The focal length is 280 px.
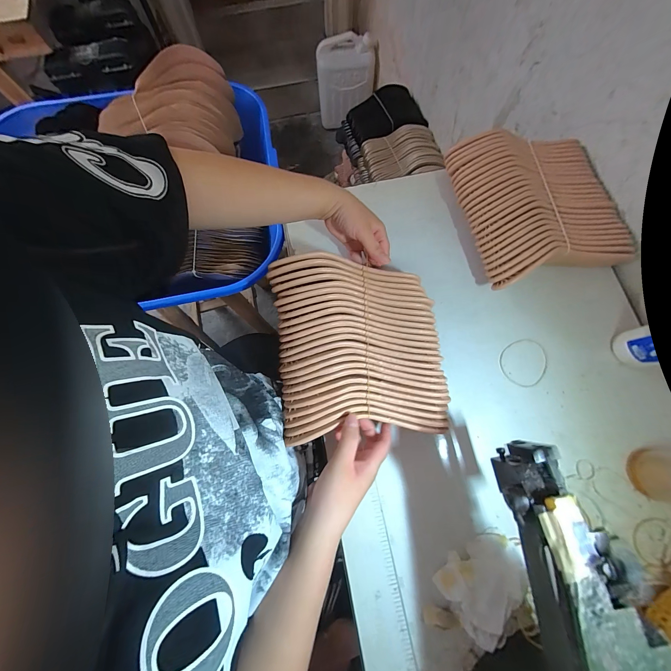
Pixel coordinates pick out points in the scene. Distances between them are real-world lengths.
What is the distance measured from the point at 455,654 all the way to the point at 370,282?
1.605 ft

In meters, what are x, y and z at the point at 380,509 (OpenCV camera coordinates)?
(0.062, 0.244, 0.394)

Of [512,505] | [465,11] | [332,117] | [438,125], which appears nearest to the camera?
[512,505]

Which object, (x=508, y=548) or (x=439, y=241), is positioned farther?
(x=439, y=241)

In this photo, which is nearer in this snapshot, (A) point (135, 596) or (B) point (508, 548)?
(A) point (135, 596)

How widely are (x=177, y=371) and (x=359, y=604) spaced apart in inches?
15.12

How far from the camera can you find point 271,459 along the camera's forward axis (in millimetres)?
309

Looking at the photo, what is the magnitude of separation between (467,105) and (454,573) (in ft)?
3.21

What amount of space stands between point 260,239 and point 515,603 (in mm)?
682

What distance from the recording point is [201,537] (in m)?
0.20

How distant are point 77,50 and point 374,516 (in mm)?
1486

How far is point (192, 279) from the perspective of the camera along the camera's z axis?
58.0 cm

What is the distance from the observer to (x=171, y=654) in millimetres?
154

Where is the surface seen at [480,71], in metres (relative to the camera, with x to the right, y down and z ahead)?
(0.333, -0.608, 0.648)

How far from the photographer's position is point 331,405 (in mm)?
360

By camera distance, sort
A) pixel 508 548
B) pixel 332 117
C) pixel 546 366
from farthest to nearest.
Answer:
1. pixel 332 117
2. pixel 546 366
3. pixel 508 548

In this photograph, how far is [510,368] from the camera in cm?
43.1

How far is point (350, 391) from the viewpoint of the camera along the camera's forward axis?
36.9 centimetres

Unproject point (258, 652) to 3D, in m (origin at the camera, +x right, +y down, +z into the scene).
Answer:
(-0.072, 0.297, 0.264)

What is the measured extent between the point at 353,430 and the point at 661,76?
0.58 m

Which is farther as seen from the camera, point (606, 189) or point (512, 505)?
point (606, 189)

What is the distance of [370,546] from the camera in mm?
382

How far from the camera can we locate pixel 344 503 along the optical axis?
0.978 feet
